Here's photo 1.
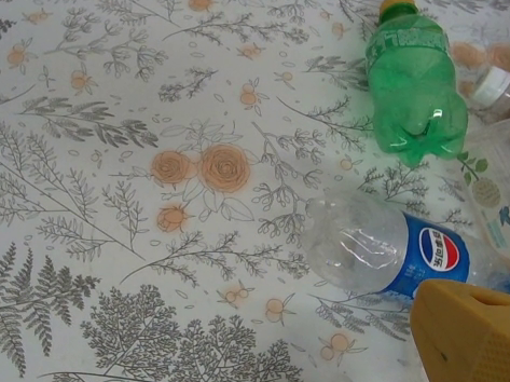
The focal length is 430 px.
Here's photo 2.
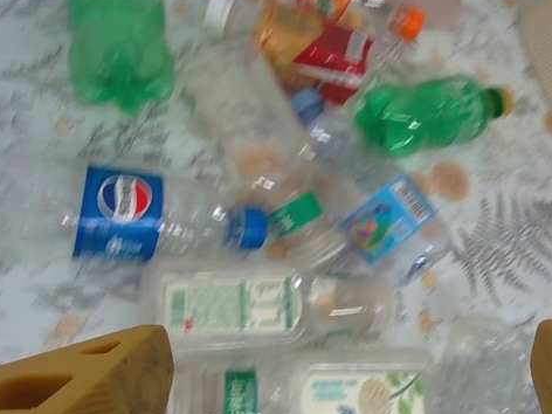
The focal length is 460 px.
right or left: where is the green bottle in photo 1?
right
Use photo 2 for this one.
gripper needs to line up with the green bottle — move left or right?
left
